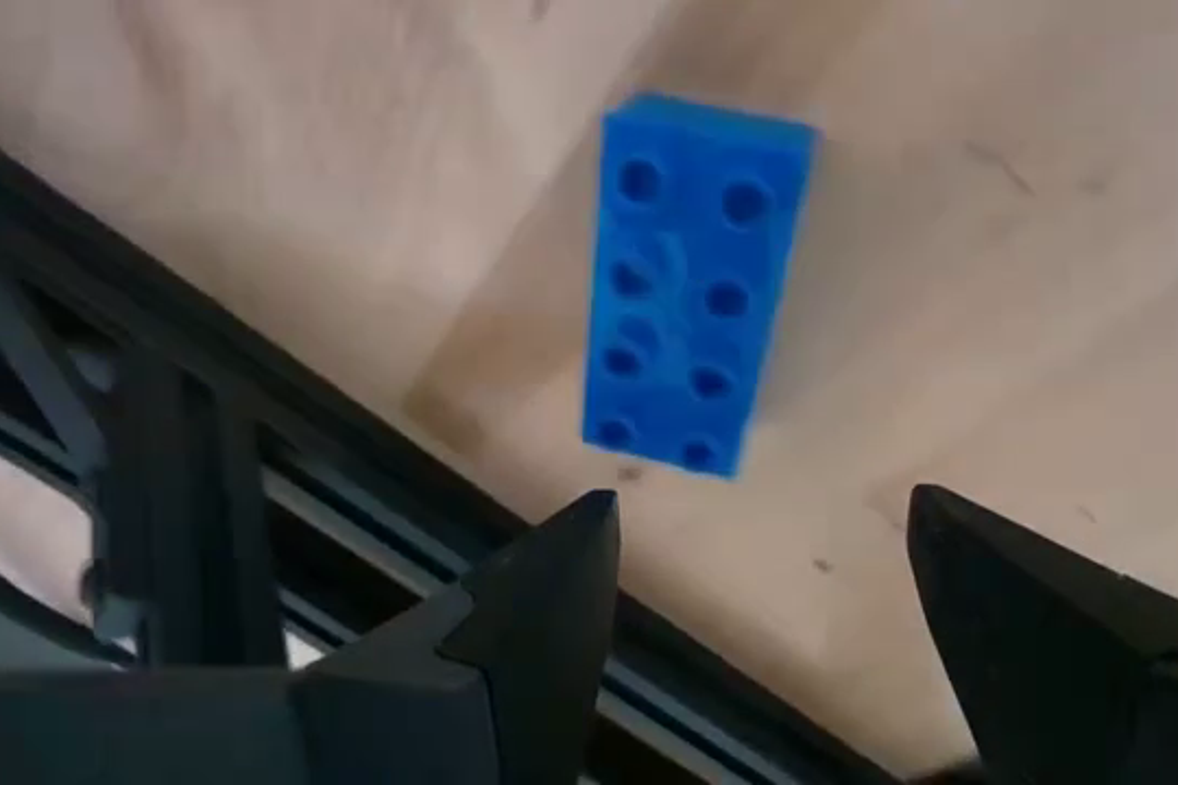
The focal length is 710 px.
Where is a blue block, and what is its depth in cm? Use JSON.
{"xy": [692, 284], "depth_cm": 11.6}
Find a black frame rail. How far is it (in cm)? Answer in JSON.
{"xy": [230, 544], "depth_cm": 15.0}
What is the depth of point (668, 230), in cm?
11.2
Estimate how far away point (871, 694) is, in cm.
20.7
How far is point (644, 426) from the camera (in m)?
0.135
